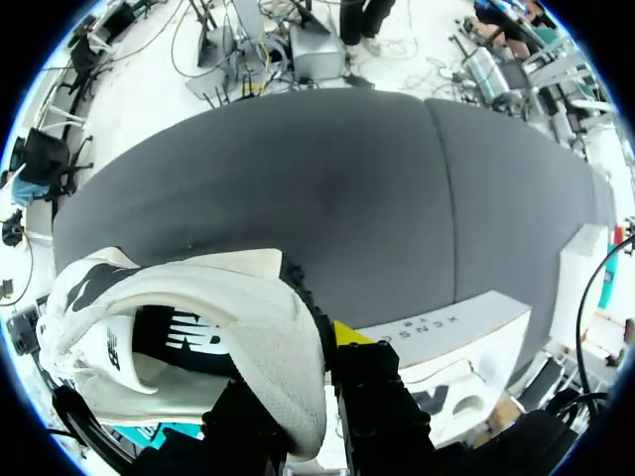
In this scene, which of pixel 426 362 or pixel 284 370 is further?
pixel 426 362

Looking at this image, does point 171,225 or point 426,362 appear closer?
point 426,362

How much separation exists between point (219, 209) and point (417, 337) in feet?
1.05

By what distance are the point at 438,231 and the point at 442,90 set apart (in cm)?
136.2

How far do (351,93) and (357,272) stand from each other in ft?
0.87

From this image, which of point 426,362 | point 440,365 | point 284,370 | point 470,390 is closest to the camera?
point 284,370

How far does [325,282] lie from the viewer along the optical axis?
10.97 inches

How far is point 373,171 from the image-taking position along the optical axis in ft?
0.87

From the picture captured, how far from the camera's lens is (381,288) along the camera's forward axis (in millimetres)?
281

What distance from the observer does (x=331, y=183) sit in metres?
0.27

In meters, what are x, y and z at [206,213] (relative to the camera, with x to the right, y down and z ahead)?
(-0.161, -0.044, 0.268)

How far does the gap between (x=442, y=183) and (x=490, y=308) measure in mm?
214

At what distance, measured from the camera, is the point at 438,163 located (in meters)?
0.26

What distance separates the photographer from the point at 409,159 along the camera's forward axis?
26.4cm

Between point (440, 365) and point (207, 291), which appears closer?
point (207, 291)

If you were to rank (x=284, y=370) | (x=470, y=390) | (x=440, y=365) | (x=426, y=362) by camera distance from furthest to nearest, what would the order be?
(x=440, y=365)
(x=470, y=390)
(x=426, y=362)
(x=284, y=370)

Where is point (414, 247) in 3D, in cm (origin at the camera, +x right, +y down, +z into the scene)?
(13.4, 0.5, 27.6)

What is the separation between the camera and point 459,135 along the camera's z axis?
10.19 inches

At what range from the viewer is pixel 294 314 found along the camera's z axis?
0.279 feet

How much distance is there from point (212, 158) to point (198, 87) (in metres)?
0.88

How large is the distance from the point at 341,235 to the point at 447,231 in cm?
16.5

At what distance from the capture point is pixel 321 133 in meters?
0.26

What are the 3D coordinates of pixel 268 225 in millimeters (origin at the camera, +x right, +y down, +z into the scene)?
(-67, -24, 270)
